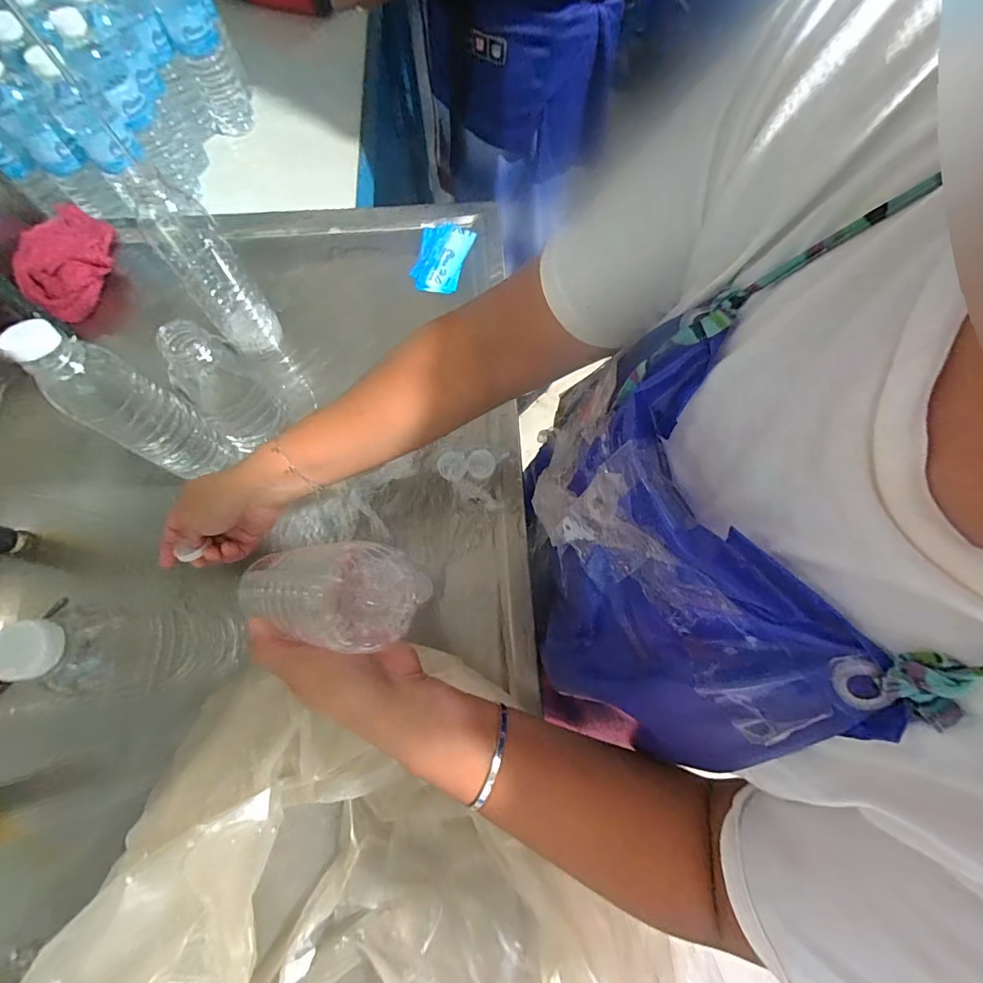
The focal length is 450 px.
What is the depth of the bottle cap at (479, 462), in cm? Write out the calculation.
Endpoints: (481, 448), (481, 480)
Actual size ≈ 3.5 cm
Size in pixels = 480 − 448 = 32 px
Depth = focal length × actual size ÷ size in pixels = 450 × 3.5 ÷ 32 = 49.2 cm
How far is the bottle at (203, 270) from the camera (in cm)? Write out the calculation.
Endpoints: (131, 166), (274, 351)
Actual size ≈ 23.5 cm
Size in pixels = √((274 − 131)² + (351 − 166)²) = 234 px
Depth = focal length × actual size ÷ size in pixels = 450 × 23.5 ÷ 234 = 45.2 cm
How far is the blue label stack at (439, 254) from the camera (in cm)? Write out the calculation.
Endpoints: (453, 223), (432, 294)
Actual size ≈ 9.5 cm
Size in pixels = √((453 − 432)² + (294 − 223)²) = 74 px
Depth = focal length × actual size ÷ size in pixels = 450 × 9.5 ÷ 74 = 57.8 cm
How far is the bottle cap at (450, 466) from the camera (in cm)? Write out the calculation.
Endpoints: (451, 449), (451, 482)
Actual size ≈ 3.6 cm
Size in pixels = 482 − 449 = 33 px
Depth = focal length × actual size ÷ size in pixels = 450 × 3.6 ÷ 33 = 49.1 cm
